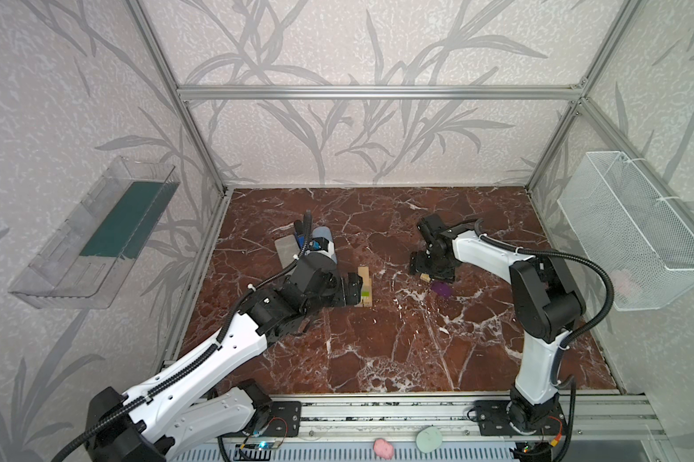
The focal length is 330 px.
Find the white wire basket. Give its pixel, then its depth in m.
(630, 257), 0.803 m
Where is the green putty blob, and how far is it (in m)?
(429, 439), 0.707 m
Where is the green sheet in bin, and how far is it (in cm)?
(124, 230), 63.9 cm
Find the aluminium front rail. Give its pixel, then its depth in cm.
(353, 415), 77.0 cm
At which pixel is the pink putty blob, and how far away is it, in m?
(384, 449), 0.694 m
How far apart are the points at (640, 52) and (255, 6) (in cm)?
95.9
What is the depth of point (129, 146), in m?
0.81
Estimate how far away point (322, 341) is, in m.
0.87
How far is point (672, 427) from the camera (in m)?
0.72
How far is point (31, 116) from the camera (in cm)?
56.3
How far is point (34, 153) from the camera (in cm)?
56.6
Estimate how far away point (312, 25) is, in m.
0.85
